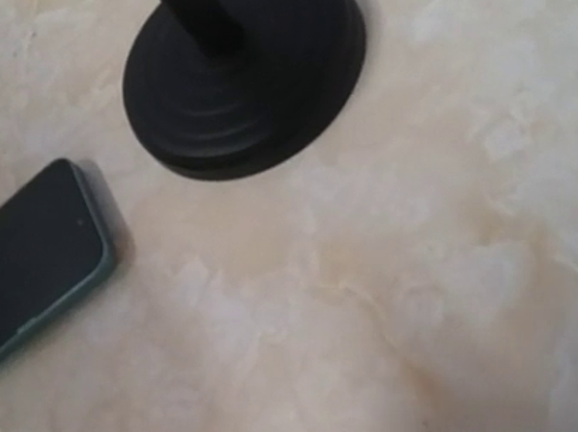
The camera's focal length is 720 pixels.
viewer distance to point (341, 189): 0.273 meters
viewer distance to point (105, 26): 0.368 meters
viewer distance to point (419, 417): 0.227 meters
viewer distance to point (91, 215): 0.303 meters
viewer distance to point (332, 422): 0.238 meters
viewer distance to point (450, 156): 0.261 meters
